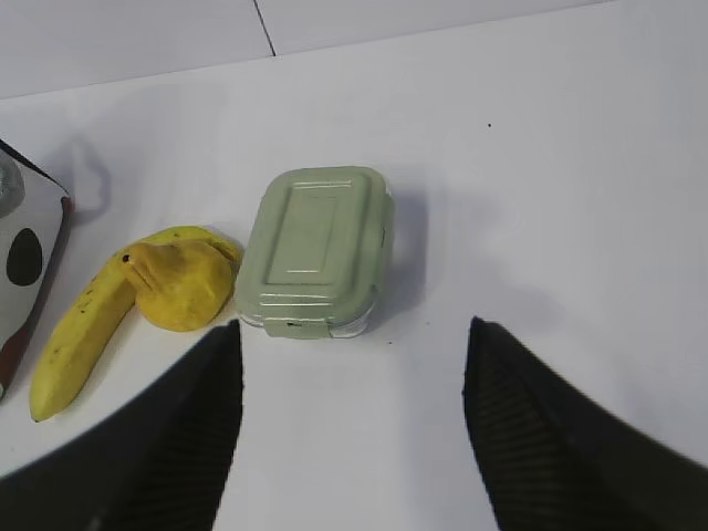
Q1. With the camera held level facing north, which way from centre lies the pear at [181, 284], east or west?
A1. West.

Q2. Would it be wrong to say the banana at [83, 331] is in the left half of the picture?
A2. No.

